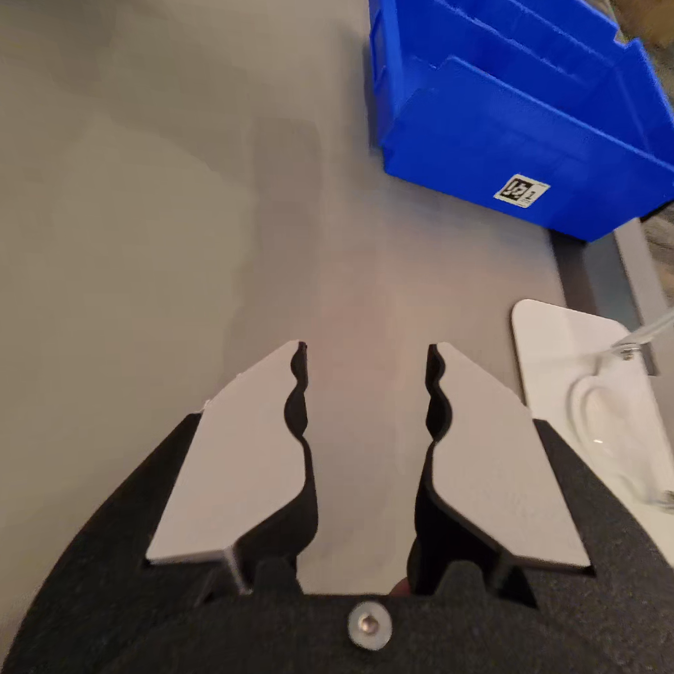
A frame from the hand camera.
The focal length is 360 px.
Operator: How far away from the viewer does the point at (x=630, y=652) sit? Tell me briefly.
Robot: Roughly 42 mm from the viewpoint.
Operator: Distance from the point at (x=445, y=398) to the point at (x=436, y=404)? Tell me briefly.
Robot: That's roughly 6 mm.
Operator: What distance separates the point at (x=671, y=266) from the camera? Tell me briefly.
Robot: Roughly 1955 mm from the viewpoint.
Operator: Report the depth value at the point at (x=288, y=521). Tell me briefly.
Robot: About 66 mm from the camera.
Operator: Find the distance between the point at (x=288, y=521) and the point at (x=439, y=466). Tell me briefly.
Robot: 33 mm or so.
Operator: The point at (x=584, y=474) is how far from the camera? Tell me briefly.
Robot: 69 mm, roughly.
